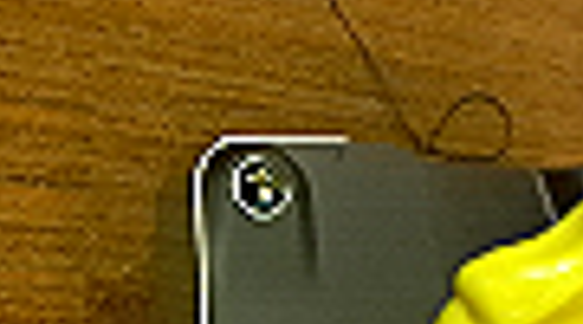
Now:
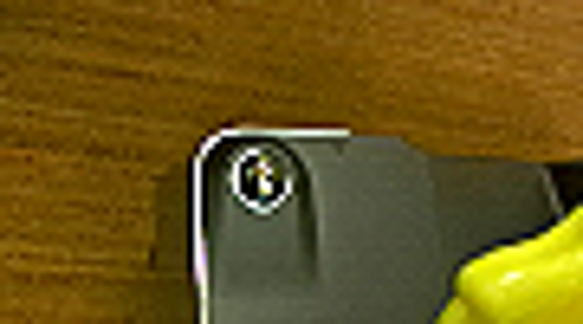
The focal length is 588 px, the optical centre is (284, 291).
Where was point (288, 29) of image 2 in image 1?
out of view
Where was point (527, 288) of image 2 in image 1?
moved
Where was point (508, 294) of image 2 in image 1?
moved
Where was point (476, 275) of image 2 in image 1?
on the gripper
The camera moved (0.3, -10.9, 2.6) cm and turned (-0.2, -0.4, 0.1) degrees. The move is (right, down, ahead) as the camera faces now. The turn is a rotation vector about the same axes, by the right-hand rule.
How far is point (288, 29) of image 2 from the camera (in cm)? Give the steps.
Match in image 1: out of view, so can't triangulate
Estimated depth ≈ 82.0 cm
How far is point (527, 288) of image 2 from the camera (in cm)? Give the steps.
Match in image 1: it moved, so can't triangulate
Estimated depth ≈ 15.3 cm
